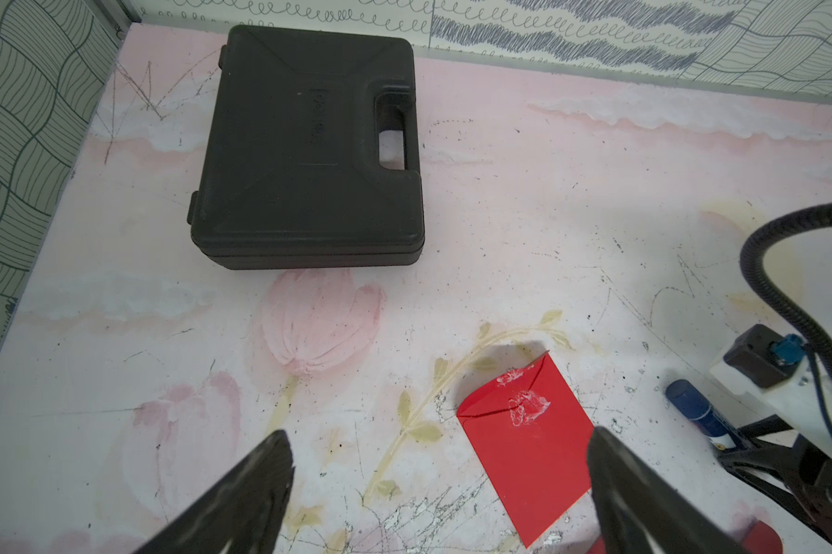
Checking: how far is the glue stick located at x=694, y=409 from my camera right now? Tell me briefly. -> That's 29.7 cm.
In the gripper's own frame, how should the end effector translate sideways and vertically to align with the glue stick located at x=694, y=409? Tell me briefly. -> It's 24.4 cm right and 15.6 cm down.
